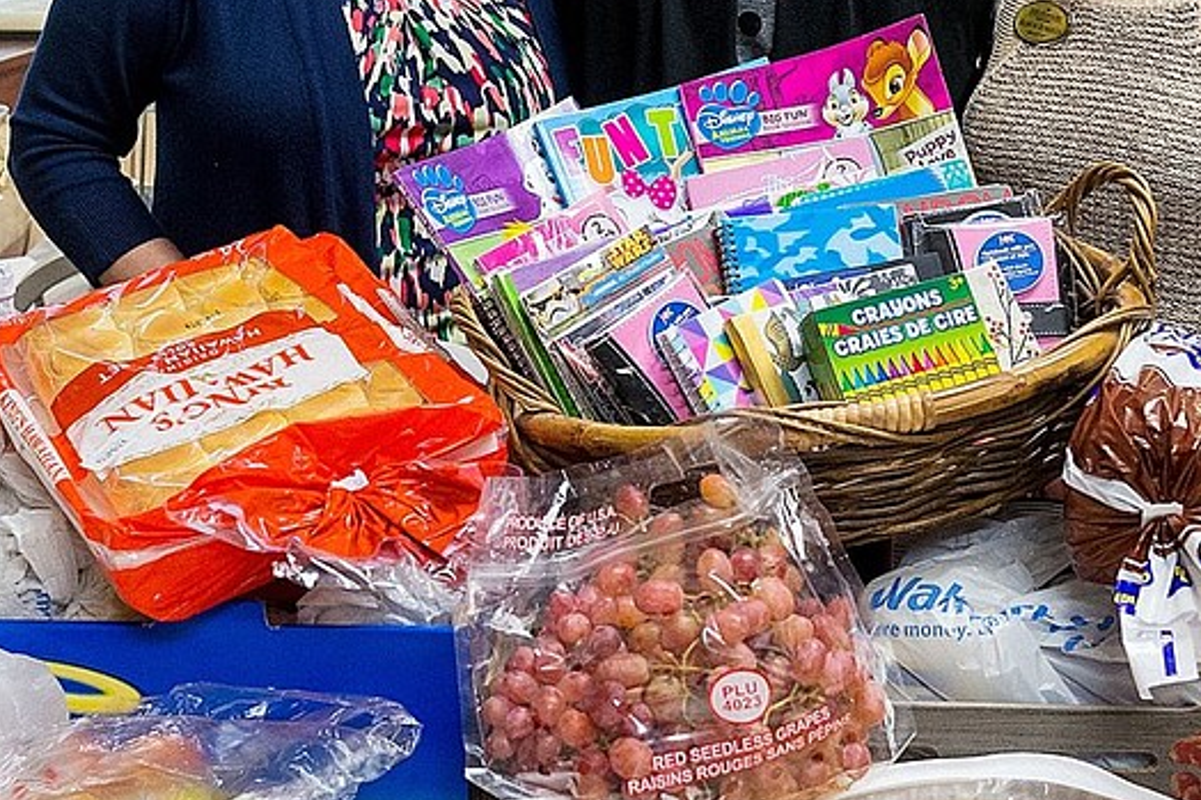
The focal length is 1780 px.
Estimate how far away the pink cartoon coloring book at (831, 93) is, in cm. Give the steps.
Endpoints: (687, 135), (940, 62)
Physical size ≈ 19.2 cm
Apparent size = √((940 - 687)² + (135 - 62)²) = 263 px
Distance from the camera = focal length · physical size / apparent size = 1780 · 19.2 / 263 = 129.9 cm
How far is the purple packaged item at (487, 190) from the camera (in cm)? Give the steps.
Endpoints: (412, 213), (545, 165)
Physical size ≈ 9.7 cm
Apparent size = √((545 - 412)² + (213 - 165)²) = 141 px
Distance from the camera = focal length · physical size / apparent size = 1780 · 9.7 / 141 = 122.5 cm
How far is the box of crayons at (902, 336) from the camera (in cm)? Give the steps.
Endpoints: (809, 369), (988, 322)
Physical size ≈ 11.0 cm
Apparent size = √((988 - 809)² + (369 - 322)²) = 185 px
Distance from the camera = focal length · physical size / apparent size = 1780 · 11.0 / 185 = 105.8 cm
